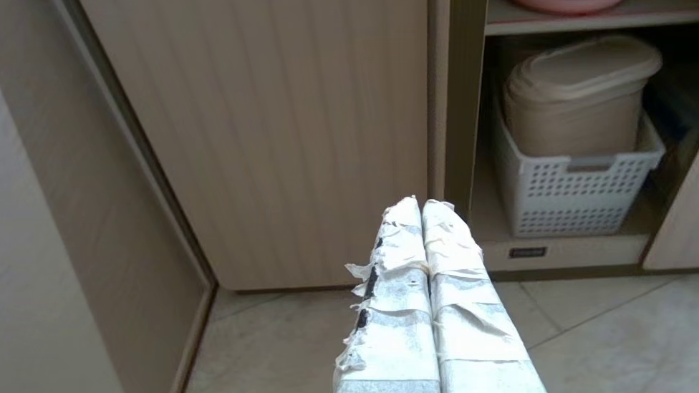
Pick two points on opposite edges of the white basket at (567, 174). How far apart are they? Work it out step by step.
Physical span ≈ 26.2 cm
Opposite edges: (497, 168), (643, 181)
Apparent span = √((643 − 497)² + (181 − 168)²) = 147 px
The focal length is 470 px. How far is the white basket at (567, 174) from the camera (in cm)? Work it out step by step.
Distance from the camera = focal length × physical span / apparent span = 470 × 26.2 / 147 = 83.8 cm
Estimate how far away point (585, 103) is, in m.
0.745
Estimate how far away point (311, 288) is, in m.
0.967
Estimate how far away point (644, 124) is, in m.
0.853
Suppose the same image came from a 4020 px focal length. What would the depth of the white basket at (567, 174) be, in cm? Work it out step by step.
Distance from the camera = focal length × physical span / apparent span = 4020 × 26.2 / 147 = 716.5 cm
